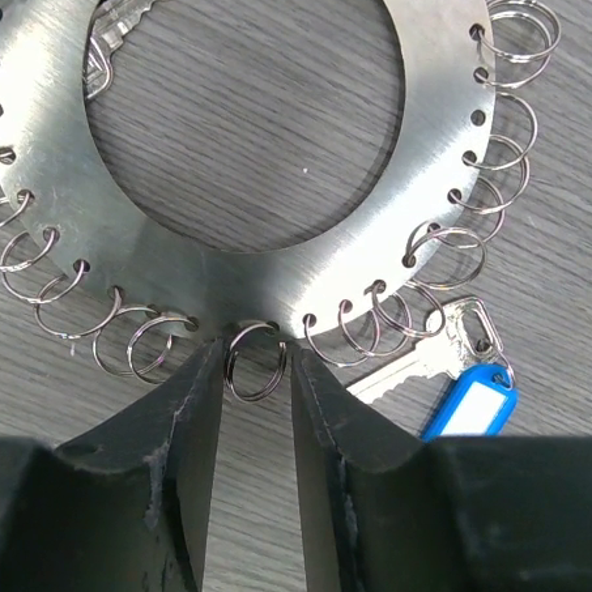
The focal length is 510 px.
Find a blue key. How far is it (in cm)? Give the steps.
Location: (469, 401)
Opposite edges: (445, 392), (502, 427)
Apparent span = sqrt((502 - 445)^2 + (427 - 392)^2) = 67 px
Real span: about 2.2 cm
Distance = focal length * real span / apparent span = 510 * 2.2 / 67 = 16.7 cm
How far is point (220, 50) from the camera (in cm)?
14.1
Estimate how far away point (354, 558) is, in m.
0.063
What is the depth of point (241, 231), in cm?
14.9
